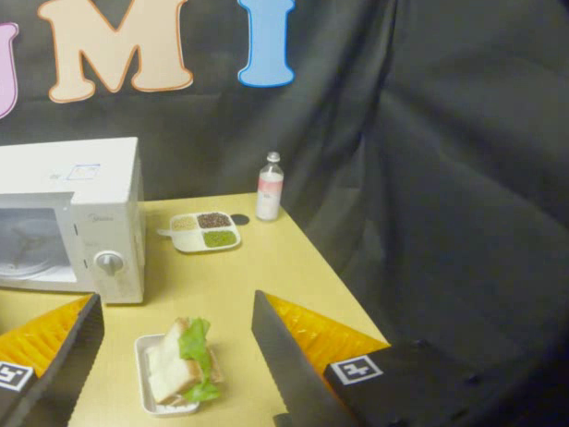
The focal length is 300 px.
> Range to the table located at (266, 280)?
0.60 meters.
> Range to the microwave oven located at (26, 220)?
0.50 meters.
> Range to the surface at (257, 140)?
0.81 meters.
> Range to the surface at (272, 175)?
0.72 meters.
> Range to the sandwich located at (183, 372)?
0.28 meters.
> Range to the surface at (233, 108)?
0.73 meters.
